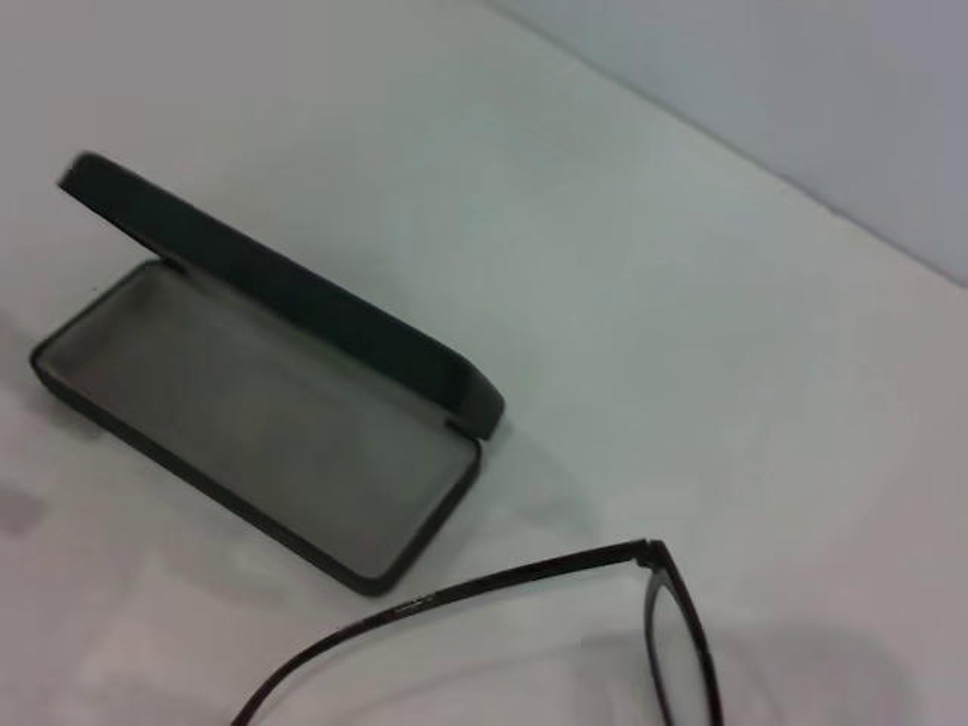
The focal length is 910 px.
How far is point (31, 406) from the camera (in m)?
0.320
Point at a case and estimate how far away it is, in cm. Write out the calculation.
Location: (324, 419)
Edges: (111, 289), (456, 503)
Size in pixels = sqrt((456 - 111)^2 + (503 - 289)^2) = 406 px
Physical size ≈ 15.7 cm
Distance = focal length * physical size / size in pixels = 910 * 15.7 / 406 = 35.2 cm
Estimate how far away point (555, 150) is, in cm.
42.0
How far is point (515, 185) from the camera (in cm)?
40.6
